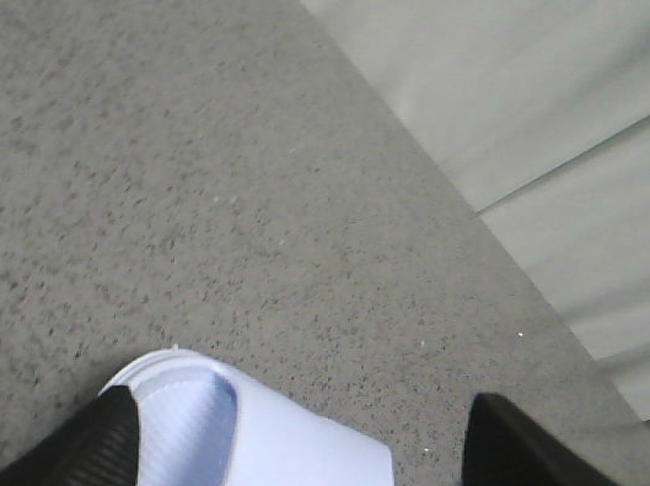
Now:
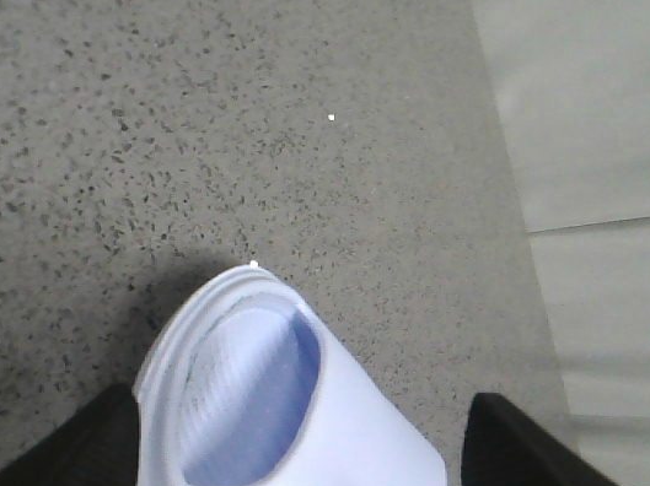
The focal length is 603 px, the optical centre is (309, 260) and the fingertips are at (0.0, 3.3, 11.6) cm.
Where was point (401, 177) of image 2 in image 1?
[309, 219]
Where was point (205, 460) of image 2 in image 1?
out of view
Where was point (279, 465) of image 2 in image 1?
out of view
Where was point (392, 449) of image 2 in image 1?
[331, 457]
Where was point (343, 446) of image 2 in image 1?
[274, 470]
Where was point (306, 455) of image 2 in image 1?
out of view
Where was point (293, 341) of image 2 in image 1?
[225, 398]
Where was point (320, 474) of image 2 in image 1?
out of view
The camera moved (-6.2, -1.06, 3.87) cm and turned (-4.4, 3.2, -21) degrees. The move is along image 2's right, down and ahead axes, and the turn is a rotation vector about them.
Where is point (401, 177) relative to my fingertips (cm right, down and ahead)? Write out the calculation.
In image 1: (309, 219)
Lens distortion: small
Without the rotation = (309, 219) rotated by (4.4, -3.2, 21) degrees = (299, 170)
Disparity in x = 299 - 401 = -102 px
Pixels from centre = 299 - 309 = -10 px
Depth = (focal length * move right - pixels from centre * move ahead) / disparity = (603 * (-6.2) - (-10) * 3.87) / (-102) = (-3738.6 - (-38.7)) / (-102) = -3699.9 / (-102) = 36.3 cm
Right of the camera = (x - centre x) * depth / focal length = (401 - 309) * 36.3 / 603 = 5.5 cm
Down from the camera = (y - centre y) * depth / focal length = (177 - 260) * 36.3 / 603 = -5.0 cm
Offset = (right, down, depth) - fingertips = (5.5, -5.0, 36.3) - (0.0, 3.3, 11.6) = (5.5, -8.3, 24.7) cm
Between the fingers? no
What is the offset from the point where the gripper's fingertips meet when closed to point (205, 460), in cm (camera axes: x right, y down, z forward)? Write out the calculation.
In image 1: out of view, so can't triangulate
Depth by eye: about 17.7 cm
Right of the camera = (x - centre x) * depth / focal length = (205 - 309) * 17.7 / 603 = -3.1 cm
Down from the camera = (y - centre y) * depth / focal length = (460 - 260) * 17.7 / 603 = 5.9 cm
Offset = (right, down, depth) - fingertips = (-3.1, 5.9, 17.7) - (0.0, 3.3, 11.6) = (-3.1, 2.6, 6.1) cm
Between the fingers? no
